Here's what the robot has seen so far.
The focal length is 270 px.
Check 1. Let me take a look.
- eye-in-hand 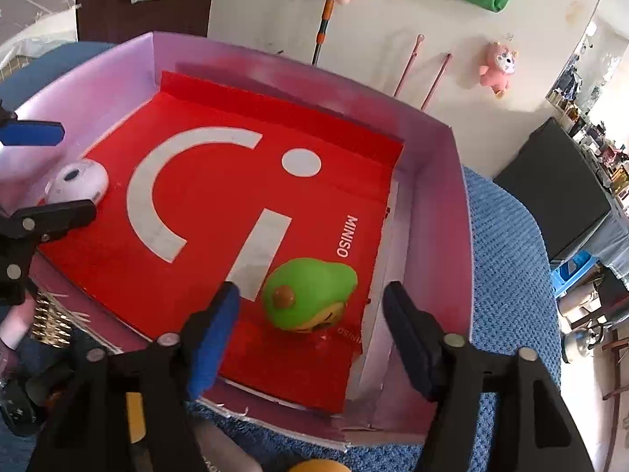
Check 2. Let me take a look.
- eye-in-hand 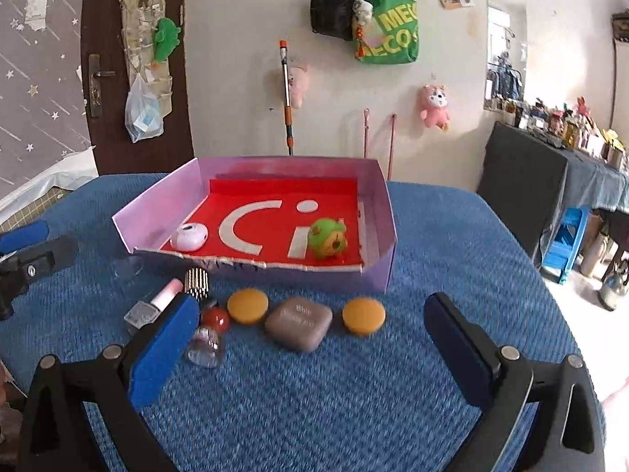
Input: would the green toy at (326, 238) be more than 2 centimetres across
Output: Yes.
